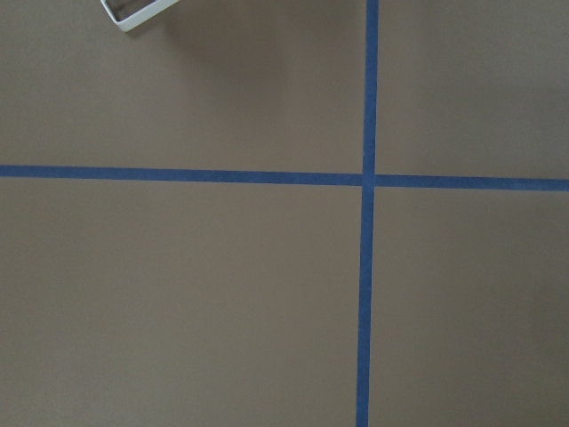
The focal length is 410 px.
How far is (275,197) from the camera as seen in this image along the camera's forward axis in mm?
378

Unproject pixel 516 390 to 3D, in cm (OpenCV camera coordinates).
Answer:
(21.0, 15.8, 37.2)

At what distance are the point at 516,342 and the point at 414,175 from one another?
0.18 m

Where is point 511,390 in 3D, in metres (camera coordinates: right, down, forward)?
(0.205, 0.158, 0.372)

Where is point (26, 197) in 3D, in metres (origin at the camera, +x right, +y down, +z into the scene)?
(-0.238, -0.017, 0.379)

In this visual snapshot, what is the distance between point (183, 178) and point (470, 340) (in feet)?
0.98

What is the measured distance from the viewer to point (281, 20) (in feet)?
1.26

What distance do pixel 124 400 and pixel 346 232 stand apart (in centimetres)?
25.3

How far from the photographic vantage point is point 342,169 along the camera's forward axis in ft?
1.24

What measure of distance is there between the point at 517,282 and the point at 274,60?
301mm

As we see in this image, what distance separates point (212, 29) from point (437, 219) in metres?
0.27

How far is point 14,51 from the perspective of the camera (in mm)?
383

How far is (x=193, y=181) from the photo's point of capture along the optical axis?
37.9cm

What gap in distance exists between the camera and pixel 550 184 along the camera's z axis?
1.237 ft

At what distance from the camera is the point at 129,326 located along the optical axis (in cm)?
37.6

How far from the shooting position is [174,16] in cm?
38.3

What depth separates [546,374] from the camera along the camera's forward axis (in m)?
0.37

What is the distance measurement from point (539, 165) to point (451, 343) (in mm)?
182
